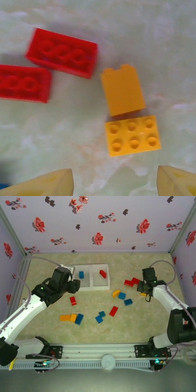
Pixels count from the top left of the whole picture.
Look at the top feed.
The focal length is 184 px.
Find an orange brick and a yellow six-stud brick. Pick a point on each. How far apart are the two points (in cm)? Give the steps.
Orange brick: at (123, 90), depth ≈ 16.1 cm
Yellow six-stud brick: at (132, 135), depth ≈ 16.8 cm
Offset across the image ≈ 4.1 cm
Depth offset = 16.8 - 16.1 = 0.7 cm
Distance = sqrt(offset across the image^2 + depth offset^2) = sqrt(4.1^2 + 0.7^2) = 4.2 cm
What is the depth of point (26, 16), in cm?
20.4
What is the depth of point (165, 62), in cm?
19.6
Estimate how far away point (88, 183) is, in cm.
18.2
